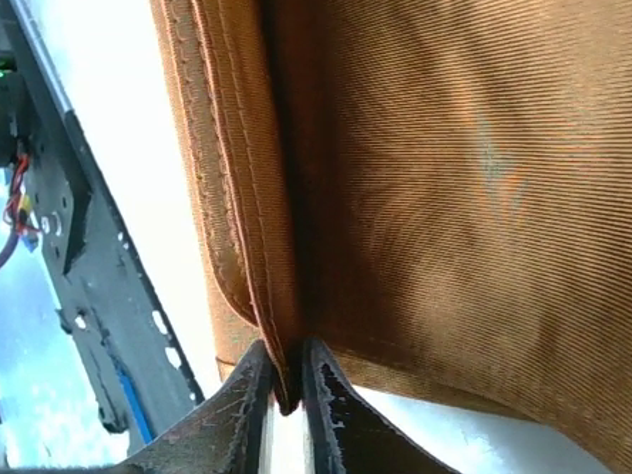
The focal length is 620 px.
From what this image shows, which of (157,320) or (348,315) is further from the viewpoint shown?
(157,320)

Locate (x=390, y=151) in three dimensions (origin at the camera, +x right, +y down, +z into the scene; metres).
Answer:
(0.016, -0.018, 0.132)

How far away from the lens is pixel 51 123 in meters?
0.32

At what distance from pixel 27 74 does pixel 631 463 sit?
1.119 ft

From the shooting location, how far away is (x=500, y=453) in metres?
0.12

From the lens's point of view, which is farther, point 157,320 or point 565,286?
point 157,320

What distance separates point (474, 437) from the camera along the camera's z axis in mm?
128

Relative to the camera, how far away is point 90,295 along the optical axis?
12.67 inches

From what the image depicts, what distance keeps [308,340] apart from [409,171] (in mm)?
46

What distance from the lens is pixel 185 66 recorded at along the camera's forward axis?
14.8 cm

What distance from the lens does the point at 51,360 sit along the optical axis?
421 mm

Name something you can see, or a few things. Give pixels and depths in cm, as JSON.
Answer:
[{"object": "folded hem", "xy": [265, 207], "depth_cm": 14.4}]

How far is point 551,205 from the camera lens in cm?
10.5

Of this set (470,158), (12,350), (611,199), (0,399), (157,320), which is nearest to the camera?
(611,199)

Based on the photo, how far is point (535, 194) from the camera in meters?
0.11

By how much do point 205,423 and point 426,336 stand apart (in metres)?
0.06

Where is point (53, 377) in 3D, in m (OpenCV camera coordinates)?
(-0.185, 0.099, 0.424)

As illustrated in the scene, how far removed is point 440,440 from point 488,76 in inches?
3.07
